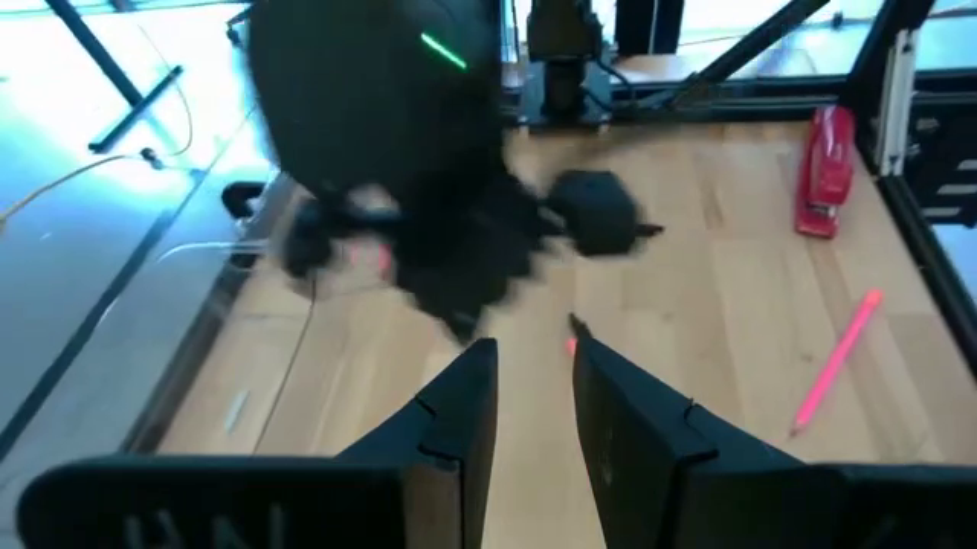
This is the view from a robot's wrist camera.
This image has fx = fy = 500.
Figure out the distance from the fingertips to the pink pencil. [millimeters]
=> 435
